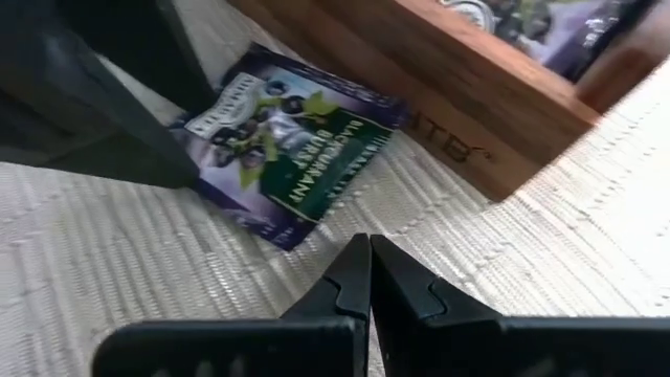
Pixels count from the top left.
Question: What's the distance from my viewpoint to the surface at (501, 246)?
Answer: It's 11.9 cm away.

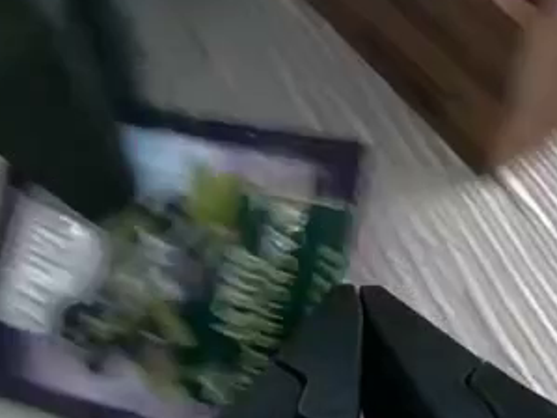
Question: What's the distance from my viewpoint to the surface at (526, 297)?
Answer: It's 12.2 cm away.

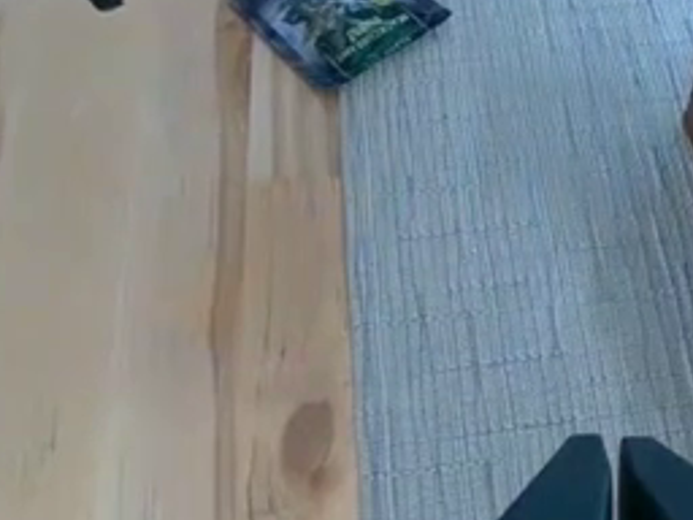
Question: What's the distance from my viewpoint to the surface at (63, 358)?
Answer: It's 32.3 cm away.

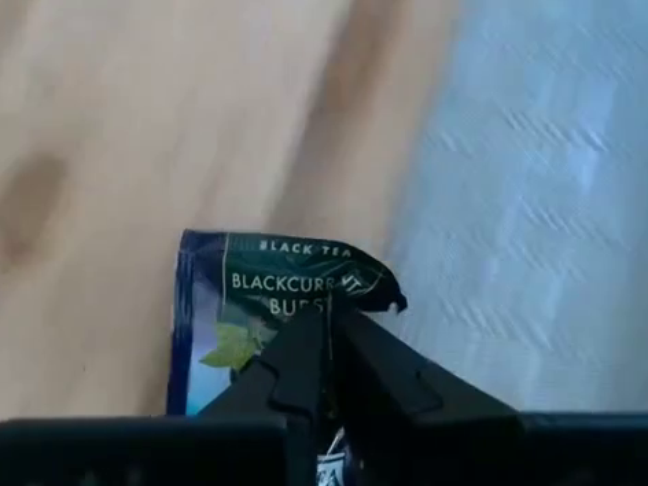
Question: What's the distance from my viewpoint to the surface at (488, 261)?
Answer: It's 11.8 cm away.

